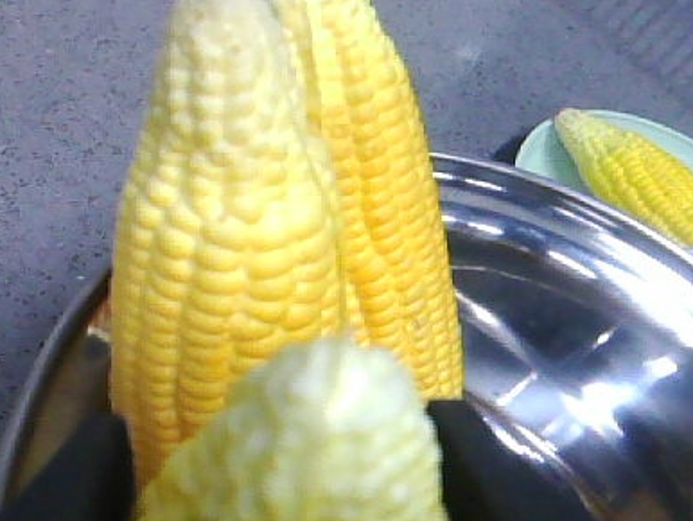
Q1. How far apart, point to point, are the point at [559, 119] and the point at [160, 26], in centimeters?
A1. 21.4 cm.

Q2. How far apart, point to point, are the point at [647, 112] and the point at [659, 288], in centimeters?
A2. 34.3 cm.

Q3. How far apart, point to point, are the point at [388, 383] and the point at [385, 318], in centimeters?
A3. 10.8 cm.

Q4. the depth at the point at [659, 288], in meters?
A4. 0.269 m.

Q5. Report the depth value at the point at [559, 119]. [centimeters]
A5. 47.7 cm.

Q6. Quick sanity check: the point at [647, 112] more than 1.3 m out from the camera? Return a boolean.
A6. False

